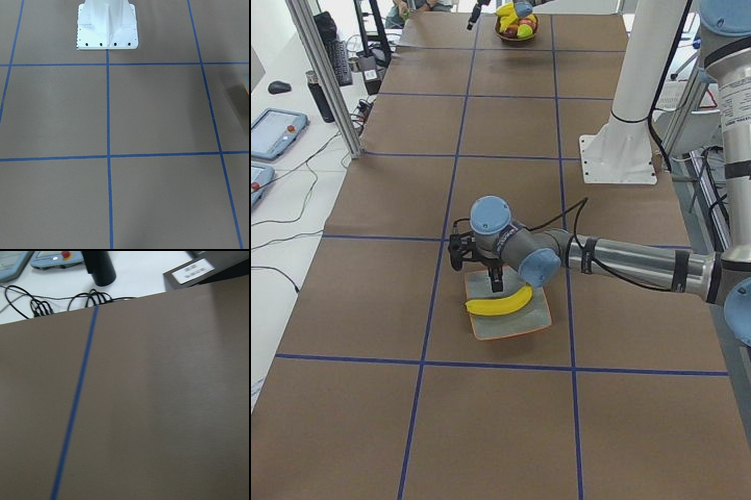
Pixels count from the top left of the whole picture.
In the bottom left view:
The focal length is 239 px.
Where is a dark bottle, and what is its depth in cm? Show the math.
Pixel: (99, 266)
Opposite edges: (87, 270), (111, 262)
Apparent size = sqrt((111 - 87)^2 + (270 - 262)^2) = 25 px
Physical size ≈ 7.4 cm
Depth = focal length * physical size / apparent size = 239 * 7.4 / 25 = 70.7 cm
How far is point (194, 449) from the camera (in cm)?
31.5
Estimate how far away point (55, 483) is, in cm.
34.1
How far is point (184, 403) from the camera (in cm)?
35.1
